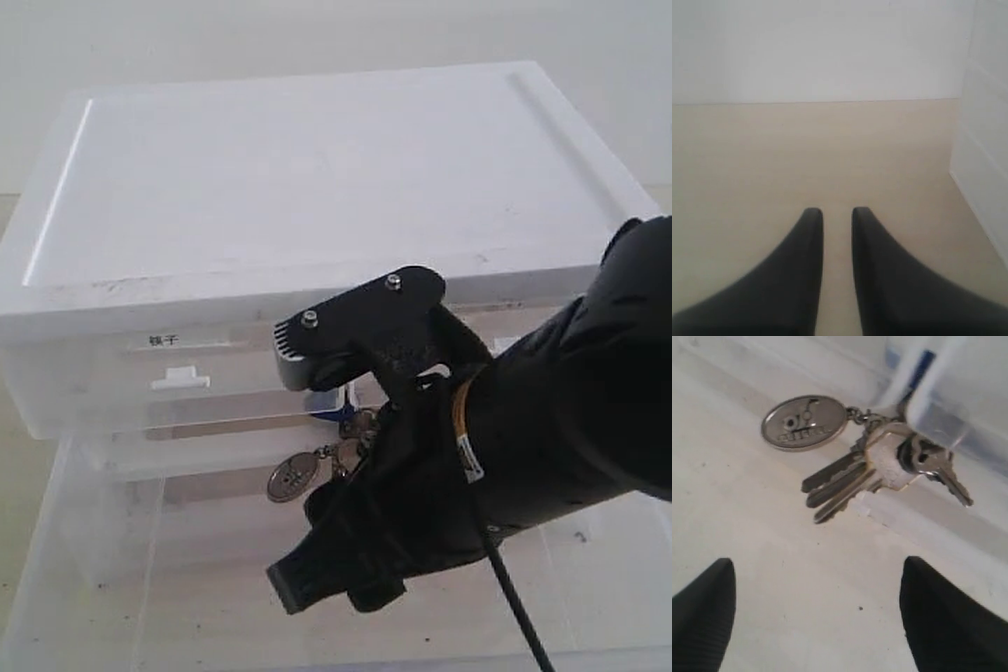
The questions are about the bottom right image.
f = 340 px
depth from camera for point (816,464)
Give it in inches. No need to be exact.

Close to 10 inches.

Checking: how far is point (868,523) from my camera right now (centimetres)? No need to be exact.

Approximately 24 centimetres.

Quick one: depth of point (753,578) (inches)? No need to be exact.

Point (753,578) sits about 9 inches away.

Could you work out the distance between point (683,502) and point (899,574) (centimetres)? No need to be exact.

Estimated: 16 centimetres.

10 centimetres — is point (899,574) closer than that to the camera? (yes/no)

No.

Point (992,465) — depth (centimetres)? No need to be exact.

24 centimetres, roughly.

